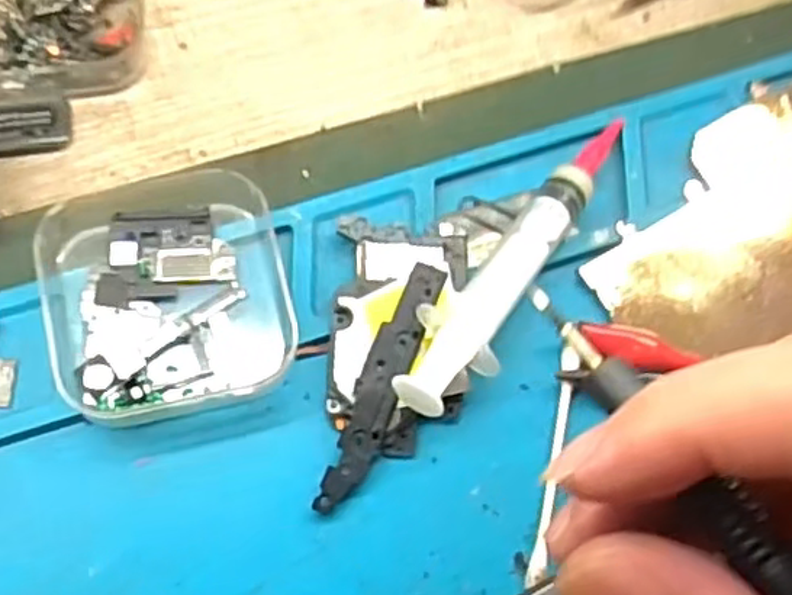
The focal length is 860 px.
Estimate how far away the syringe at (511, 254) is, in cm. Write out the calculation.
Endpoints: (615, 120), (410, 409)
Actual size ≈ 9.7 cm
Size in pixels = sqrt((615 - 410)^2 + (409 - 120)^2) = 354 px
Depth = focal length * actual size / size in pixels = 860 * 9.7 / 354 = 23.6 cm
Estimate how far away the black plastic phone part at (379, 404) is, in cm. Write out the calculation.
Endpoints: (419, 263), (330, 514)
Actual size ≈ 7.0 cm
Size in pixels = sqrt((419 - 330)^2 + (514 - 263)^2) = 266 px
Depth = focal length * actual size / size in pixels = 860 * 7.0 / 266 = 22.6 cm
